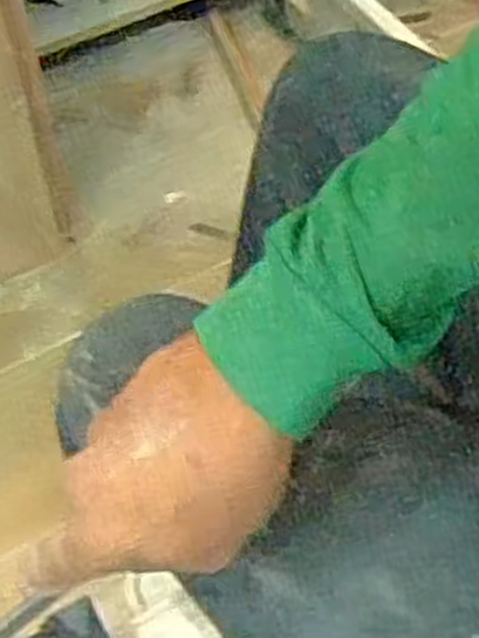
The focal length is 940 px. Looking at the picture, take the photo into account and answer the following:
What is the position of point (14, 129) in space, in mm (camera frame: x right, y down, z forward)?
(-258, -218, 1053)

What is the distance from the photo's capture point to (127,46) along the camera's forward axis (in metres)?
1.376

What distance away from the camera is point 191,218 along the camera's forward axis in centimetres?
123.7

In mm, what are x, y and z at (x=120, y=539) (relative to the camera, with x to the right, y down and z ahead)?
(-47, 87, 373)

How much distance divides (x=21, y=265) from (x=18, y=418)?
8.07 inches

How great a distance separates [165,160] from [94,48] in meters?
0.215

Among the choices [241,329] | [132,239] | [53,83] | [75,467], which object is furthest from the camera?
[53,83]

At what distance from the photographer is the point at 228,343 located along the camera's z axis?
355 millimetres

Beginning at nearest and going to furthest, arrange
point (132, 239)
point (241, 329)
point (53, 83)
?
point (241, 329) < point (132, 239) < point (53, 83)

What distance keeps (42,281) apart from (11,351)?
0.100m

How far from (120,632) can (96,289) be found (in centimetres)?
66.8

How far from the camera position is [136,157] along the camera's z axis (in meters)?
1.263

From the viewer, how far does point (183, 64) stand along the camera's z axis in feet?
4.696

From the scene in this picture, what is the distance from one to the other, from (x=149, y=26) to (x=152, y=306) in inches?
36.81

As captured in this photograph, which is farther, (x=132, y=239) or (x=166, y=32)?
(x=166, y=32)

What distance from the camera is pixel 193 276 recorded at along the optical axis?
3.896ft

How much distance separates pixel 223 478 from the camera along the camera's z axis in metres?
0.363

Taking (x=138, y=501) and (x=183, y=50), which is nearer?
(x=138, y=501)

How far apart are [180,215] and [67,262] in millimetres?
173

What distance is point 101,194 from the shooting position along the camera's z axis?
1210 mm

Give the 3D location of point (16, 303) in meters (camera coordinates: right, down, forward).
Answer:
(-0.272, -0.019, 1.131)

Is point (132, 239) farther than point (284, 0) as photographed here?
No

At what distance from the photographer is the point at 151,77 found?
1432mm
